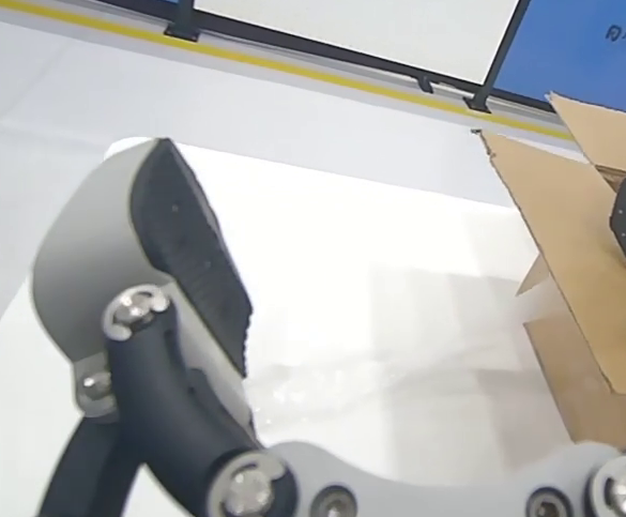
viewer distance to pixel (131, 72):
1.96 metres
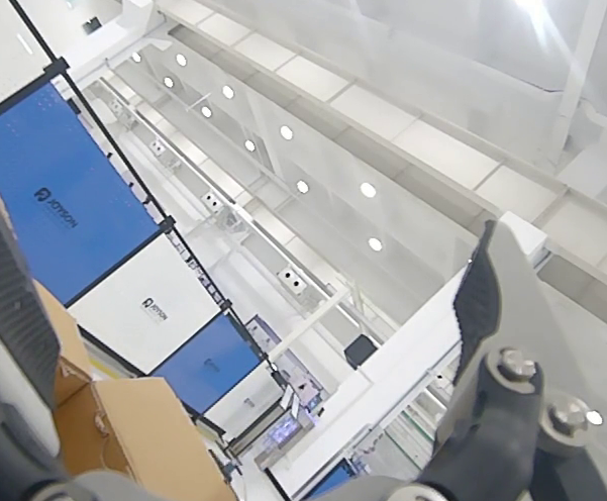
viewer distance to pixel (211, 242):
8.87 metres
